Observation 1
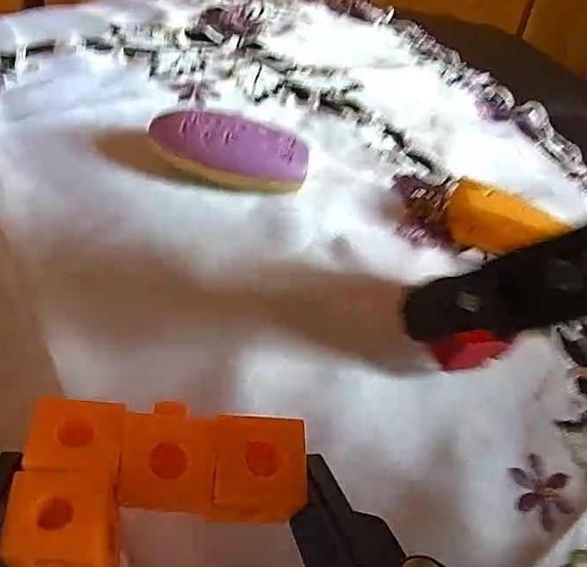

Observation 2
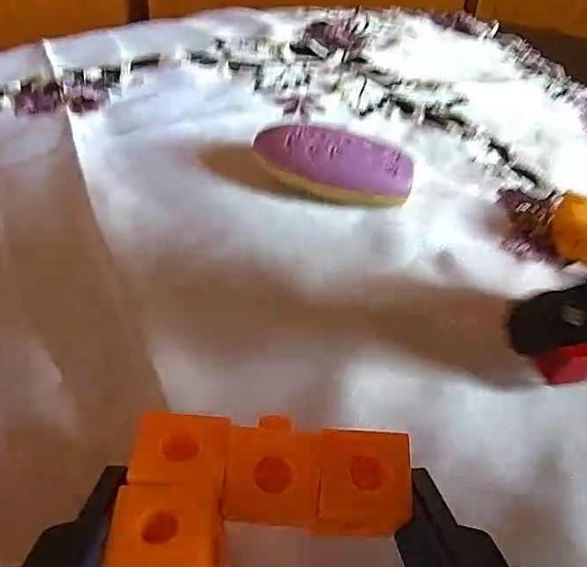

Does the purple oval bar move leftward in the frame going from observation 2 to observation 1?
yes
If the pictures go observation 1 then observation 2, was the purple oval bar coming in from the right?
no
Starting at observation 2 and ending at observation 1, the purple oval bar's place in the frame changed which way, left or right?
left
